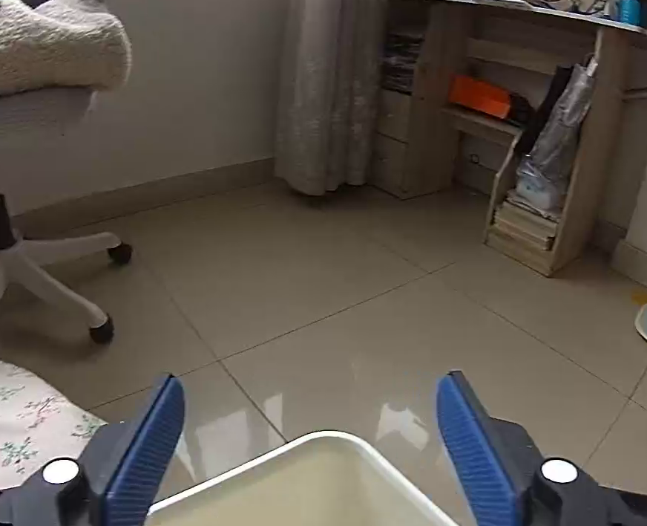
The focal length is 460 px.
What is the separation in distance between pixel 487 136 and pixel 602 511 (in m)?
1.54

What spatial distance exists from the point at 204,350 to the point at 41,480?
819mm

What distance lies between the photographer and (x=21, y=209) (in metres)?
1.15

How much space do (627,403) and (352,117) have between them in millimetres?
1133

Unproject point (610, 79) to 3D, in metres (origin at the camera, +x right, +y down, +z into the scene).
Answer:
(0.749, -0.476, 0.953)

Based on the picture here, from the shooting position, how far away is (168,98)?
4.296 feet

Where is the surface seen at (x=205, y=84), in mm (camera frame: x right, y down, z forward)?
(-375, -574, 1360)

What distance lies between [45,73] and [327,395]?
699 mm

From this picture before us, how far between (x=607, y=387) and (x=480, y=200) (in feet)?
3.22

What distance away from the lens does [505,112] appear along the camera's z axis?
1.34 m

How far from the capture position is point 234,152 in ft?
5.02

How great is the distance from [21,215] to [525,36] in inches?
67.26

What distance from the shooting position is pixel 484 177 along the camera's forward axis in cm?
167.6

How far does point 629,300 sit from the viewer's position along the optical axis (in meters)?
1.08

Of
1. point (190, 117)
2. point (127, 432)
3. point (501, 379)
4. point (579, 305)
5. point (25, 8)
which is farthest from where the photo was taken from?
point (190, 117)

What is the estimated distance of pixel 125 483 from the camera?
0.246 ft

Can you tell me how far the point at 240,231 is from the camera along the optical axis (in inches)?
51.19

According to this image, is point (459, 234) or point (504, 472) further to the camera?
point (459, 234)

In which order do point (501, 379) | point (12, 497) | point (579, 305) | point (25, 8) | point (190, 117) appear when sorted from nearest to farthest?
point (12, 497), point (25, 8), point (501, 379), point (579, 305), point (190, 117)

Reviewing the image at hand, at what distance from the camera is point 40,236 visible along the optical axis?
1.21m

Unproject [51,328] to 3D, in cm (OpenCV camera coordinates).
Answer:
(-58.2, 14.0, 85.2)

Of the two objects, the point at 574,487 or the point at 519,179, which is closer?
the point at 574,487

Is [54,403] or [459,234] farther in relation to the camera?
[459,234]
